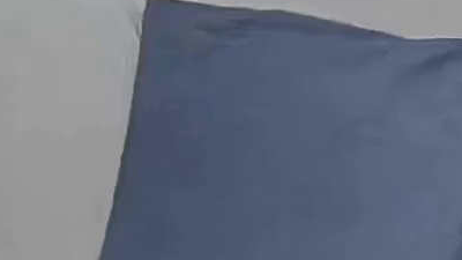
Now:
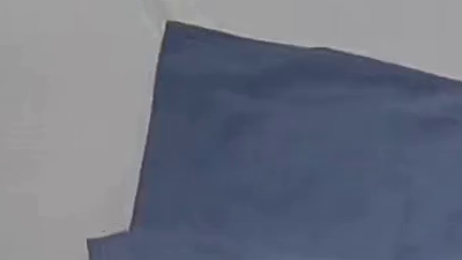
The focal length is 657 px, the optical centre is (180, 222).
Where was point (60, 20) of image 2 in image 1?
[47, 21]
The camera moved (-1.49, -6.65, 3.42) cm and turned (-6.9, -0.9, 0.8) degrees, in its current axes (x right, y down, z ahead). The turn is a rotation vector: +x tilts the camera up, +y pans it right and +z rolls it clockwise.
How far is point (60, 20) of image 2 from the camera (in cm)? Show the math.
In image 1: (47, 21)
Lens distortion: too large to triangulate
Estimated depth ≈ 38.7 cm
